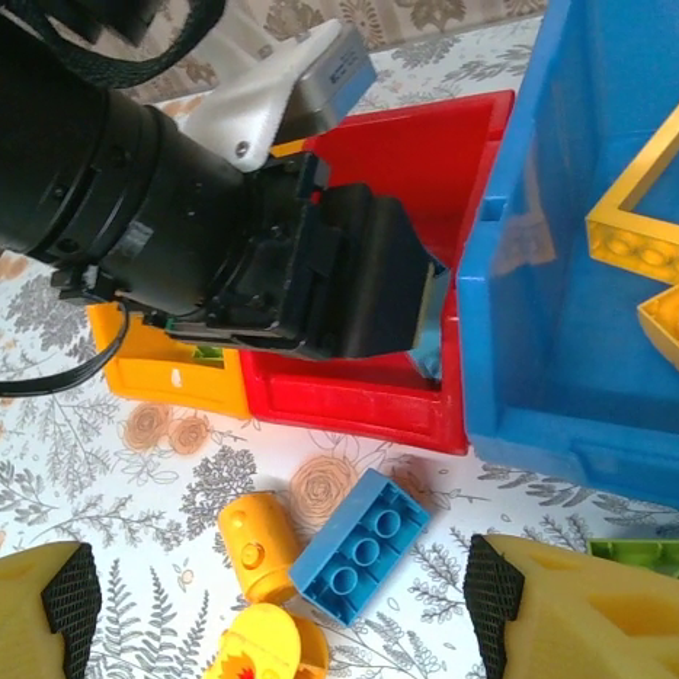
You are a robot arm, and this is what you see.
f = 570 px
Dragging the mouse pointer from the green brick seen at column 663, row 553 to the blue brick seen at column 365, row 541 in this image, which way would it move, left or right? left
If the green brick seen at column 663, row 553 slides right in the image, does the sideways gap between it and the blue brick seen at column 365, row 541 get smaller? no
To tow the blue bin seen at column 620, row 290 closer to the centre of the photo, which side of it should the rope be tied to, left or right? left
